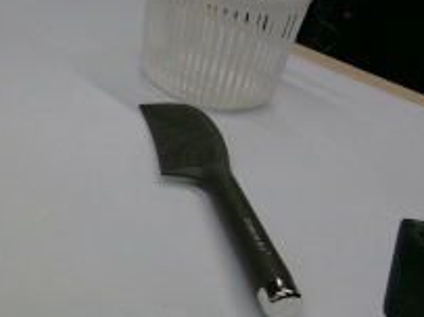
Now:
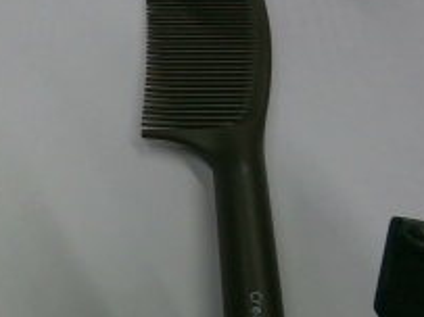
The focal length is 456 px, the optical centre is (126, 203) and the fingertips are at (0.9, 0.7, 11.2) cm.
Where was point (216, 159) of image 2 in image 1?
[206, 181]
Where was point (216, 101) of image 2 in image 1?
[199, 157]
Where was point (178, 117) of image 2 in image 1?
[178, 163]
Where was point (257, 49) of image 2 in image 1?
[215, 136]
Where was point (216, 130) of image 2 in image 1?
[202, 167]
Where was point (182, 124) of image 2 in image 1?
[181, 165]
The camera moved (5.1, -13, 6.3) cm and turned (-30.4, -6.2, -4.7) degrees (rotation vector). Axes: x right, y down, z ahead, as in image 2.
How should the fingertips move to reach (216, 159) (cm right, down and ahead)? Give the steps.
Same point in image 1: (206, 181)
Lens distortion: small
With the camera's turn undone = (206, 181) rotated by (30.4, 6.2, 4.7) degrees = (293, -88)
Shift in y = -88 - 159 = -247 px
Pixels from centre = -88 - 203 = -291 px
Depth = (focal length · move down - pixels from centre · move ahead) / shift = (456 · (-13) - (-291) · 6.3) / (-247) = (-5928 - (-1833.3)) / (-247) = -4094.7 / (-247) = 16.6 cm
Right of the camera = (x - centre x) · depth / focal length = (216 - 126) · 16.6 / 456 = 3.3 cm
Down from the camera = (y - centre y) · depth / focal length = (159 - 203) · 16.6 / 456 = -1.6 cm
Offset = (right, down, depth) - fingertips = (3.3, -1.6, 16.6) - (0.9, 0.7, 11.2) = (2.4, -2.3, 5.4) cm
Between the fingers? no
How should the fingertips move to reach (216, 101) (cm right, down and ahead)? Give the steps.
Same point in image 1: (199, 157)
Lens distortion: small
With the camera's turn undone = (199, 157) rotated by (30.4, 6.2, 4.7) degrees = (292, -125)
Shift in y = -125 - 101 = -226 px
Pixels from centre = -125 - 203 = -328 px
Depth = (focal length · move down - pixels from centre · move ahead) / shift = (456 · (-13) - (-328) · 6.3) / (-226) = (-5928 - (-2066.4)) / (-226) = -3861.6 / (-226) = 17.1 cm
Right of the camera = (x - centre x) · depth / focal length = (216 - 126) · 17.1 / 456 = 3.4 cm
Down from the camera = (y - centre y) · depth / focal length = (101 - 203) · 17.1 / 456 = -3.8 cm
Offset = (right, down, depth) - fingertips = (3.4, -3.8, 17.1) - (0.9, 0.7, 11.2) = (2.5, -4.5, 5.9) cm
Between the fingers? no
